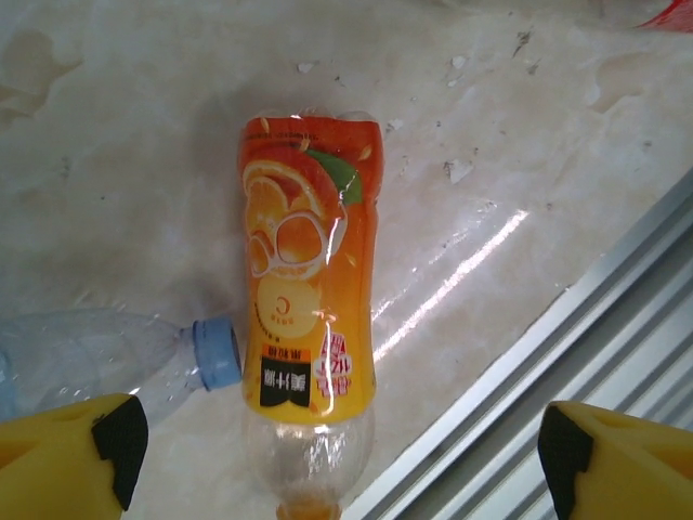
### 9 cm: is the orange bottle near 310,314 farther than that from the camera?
yep

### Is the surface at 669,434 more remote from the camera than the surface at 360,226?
nope

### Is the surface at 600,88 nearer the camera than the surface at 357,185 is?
nope

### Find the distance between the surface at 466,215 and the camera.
23.8 cm

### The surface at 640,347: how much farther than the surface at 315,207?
10.7 cm

